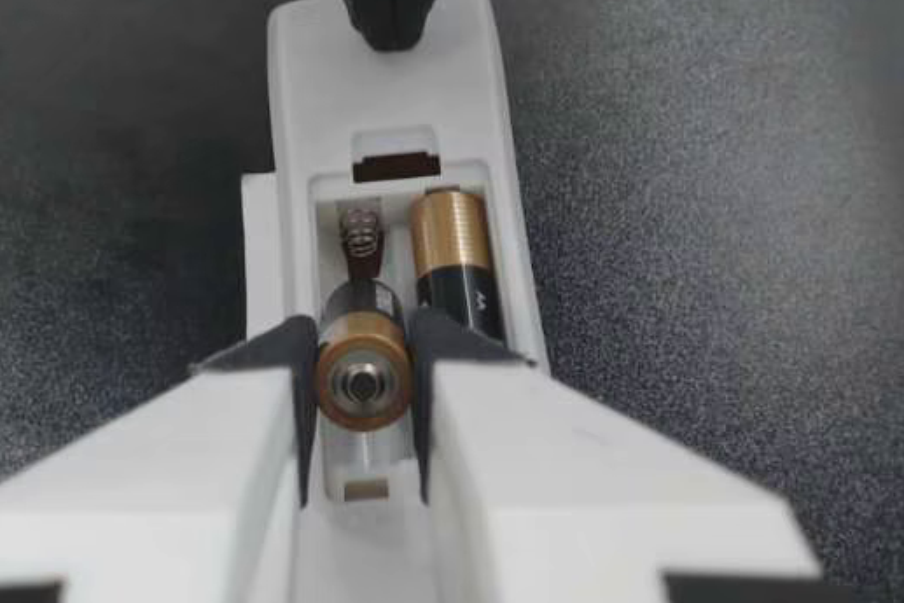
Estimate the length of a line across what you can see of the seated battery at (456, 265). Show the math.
Actual span ≈ 1.3 cm
Edges: (416, 271), (491, 261)
Apparent span = sqrt((491 - 416)^2 + (271 - 261)^2) = 76 px
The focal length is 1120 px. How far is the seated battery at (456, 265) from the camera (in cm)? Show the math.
Distance from the camera = focal length * actual span / apparent span = 1120 * 1.3 / 76 = 19.2 cm
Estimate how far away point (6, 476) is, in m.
0.206
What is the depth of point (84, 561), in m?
0.064
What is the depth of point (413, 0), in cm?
19.7
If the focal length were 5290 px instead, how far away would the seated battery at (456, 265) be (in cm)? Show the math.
Distance from the camera = focal length * actual span / apparent span = 5290 * 1.3 / 76 = 90.5 cm
